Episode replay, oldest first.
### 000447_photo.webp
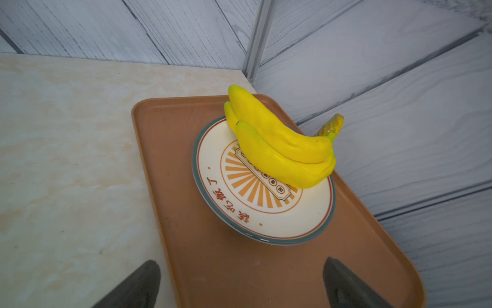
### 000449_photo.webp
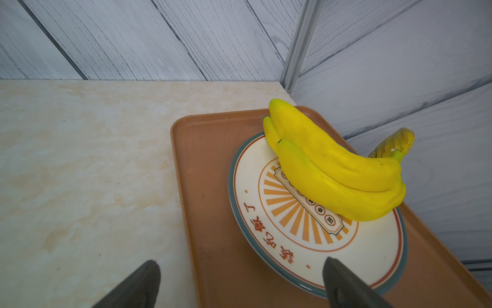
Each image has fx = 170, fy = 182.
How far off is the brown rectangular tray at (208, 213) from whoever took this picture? Roughly 7.1in from the viewpoint.
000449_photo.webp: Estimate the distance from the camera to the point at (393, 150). About 8.2in from the camera.
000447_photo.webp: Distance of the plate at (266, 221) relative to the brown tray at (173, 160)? That's roughly 5.4in.
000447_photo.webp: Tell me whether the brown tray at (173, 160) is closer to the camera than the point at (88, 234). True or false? False
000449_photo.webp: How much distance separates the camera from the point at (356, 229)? The depth is 7.3in.
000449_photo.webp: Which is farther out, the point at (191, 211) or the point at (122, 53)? Looks like the point at (122, 53).
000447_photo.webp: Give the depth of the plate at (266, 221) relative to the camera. 7.6in.
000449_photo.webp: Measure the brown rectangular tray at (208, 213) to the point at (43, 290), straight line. Estimated: 5.1in.
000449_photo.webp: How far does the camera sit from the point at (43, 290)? 5.0in from the camera.
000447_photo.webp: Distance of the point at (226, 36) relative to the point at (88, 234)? Around 16.7in.
